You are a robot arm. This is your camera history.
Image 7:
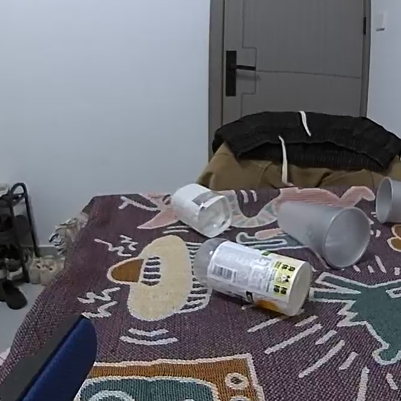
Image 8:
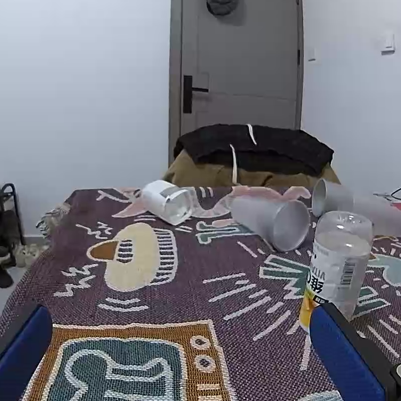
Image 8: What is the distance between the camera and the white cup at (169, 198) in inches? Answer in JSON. {"result_in": 22.1}
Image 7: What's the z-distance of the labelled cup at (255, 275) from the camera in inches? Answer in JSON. {"result_in": 15.2}
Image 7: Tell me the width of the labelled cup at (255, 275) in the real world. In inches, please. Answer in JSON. {"result_in": 2.3}
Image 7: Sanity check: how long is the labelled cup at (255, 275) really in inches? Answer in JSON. {"result_in": 5.2}
